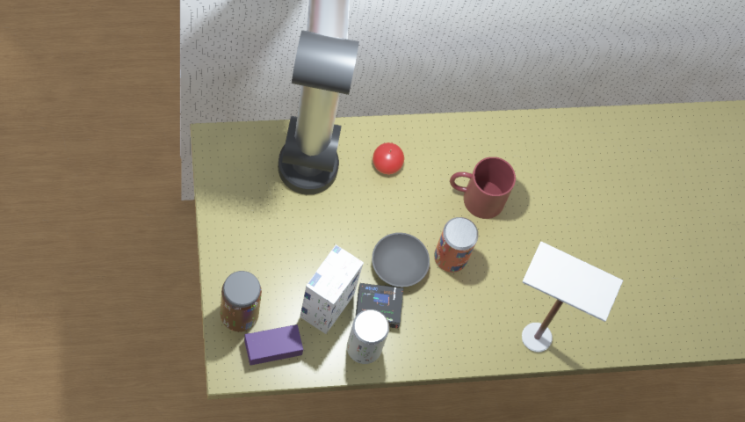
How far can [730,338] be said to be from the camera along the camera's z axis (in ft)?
9.724

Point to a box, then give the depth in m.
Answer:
[381,301], 2.882 m

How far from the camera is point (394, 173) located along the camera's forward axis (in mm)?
3023

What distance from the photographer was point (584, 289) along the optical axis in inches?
103.88

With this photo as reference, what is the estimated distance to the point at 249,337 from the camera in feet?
9.262

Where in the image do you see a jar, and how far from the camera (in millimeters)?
[240,301], 2734 millimeters

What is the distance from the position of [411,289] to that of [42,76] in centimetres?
136.9

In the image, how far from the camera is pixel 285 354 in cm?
282.8

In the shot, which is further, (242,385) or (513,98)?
(513,98)

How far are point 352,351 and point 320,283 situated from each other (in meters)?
0.164

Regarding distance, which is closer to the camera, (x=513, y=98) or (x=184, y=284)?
(x=513, y=98)

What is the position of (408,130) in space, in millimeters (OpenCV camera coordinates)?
(72, -159, 3064)

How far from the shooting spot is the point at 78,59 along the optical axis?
388.0cm

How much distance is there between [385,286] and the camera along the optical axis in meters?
2.896

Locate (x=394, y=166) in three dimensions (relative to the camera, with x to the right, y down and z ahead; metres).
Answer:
(0.043, -0.085, 2.980)

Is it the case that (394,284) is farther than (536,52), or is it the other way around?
(536,52)

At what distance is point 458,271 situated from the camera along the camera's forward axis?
116.15 inches

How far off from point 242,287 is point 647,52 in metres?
1.090

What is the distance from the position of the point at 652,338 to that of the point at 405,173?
569 mm
